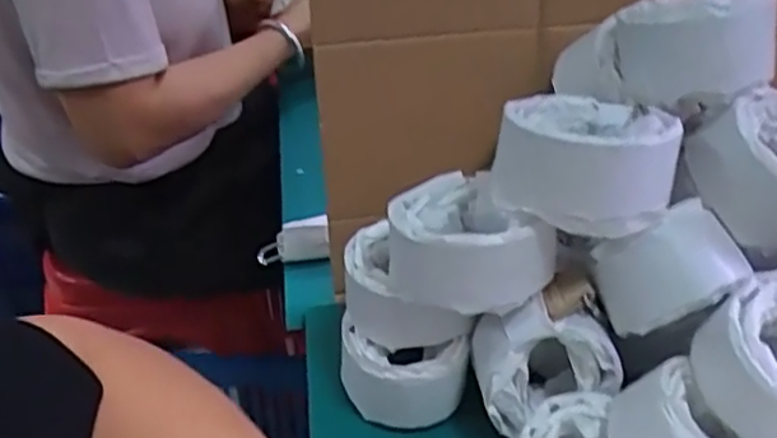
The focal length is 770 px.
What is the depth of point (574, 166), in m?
0.404
